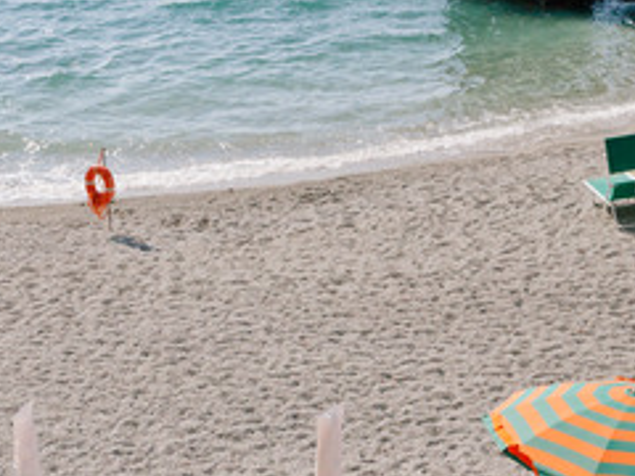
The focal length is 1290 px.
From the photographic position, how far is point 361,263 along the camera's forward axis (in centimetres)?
1683

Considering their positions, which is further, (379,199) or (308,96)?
(308,96)

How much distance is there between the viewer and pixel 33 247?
1828 centimetres

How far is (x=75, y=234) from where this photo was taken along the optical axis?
1896 centimetres

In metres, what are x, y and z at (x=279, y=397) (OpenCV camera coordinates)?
(-0.36, 1.61, 13.22)

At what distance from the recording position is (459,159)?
74.8 feet

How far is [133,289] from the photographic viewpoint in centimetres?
1647

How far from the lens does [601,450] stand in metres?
8.27

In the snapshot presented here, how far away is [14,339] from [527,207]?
7.42 metres

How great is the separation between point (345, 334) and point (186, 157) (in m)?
10.8

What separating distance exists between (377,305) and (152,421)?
3592mm

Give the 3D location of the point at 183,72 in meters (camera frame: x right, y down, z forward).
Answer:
(-3.05, -3.84, 30.10)

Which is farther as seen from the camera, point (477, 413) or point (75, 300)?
point (75, 300)

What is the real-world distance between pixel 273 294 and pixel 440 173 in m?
6.11

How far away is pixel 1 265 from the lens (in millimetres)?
17564

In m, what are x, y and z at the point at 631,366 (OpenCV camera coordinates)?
(3.33, 1.37, 13.46)

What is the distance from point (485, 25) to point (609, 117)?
8547 mm

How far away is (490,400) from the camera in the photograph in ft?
41.7

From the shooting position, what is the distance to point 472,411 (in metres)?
12.5

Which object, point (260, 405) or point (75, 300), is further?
point (75, 300)

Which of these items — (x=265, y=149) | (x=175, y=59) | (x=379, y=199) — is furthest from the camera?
(x=175, y=59)

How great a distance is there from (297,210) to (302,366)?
238 inches

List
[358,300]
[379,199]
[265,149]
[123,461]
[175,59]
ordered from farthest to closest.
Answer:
[175,59]
[265,149]
[379,199]
[358,300]
[123,461]
